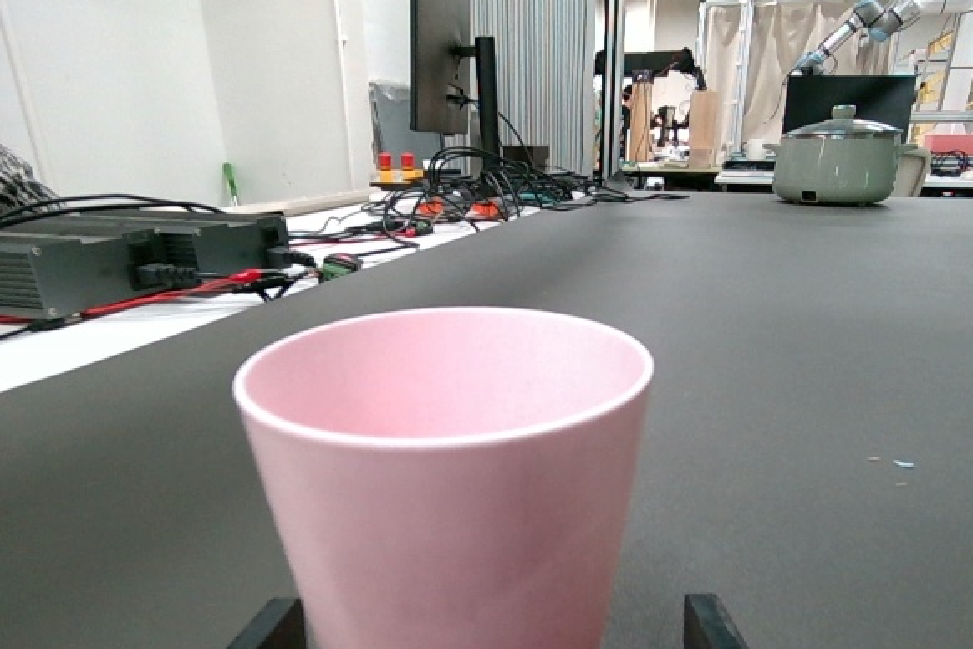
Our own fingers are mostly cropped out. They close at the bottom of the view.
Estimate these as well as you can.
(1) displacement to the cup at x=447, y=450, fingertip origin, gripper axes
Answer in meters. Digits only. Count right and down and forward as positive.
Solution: (-0.002, -0.061, -0.071)
